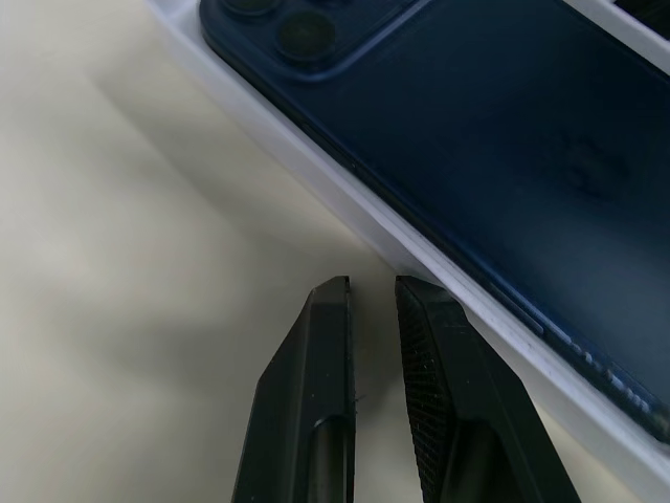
From the camera, how far is the point at <594, 306>, in mm? approx. 83mm
checking depth order, the point at <170, 218> or the point at <534, 322> nearer the camera? the point at <534, 322>
The point at <578, 452> is how far from the point at <439, 268>, in mm? approx. 50mm
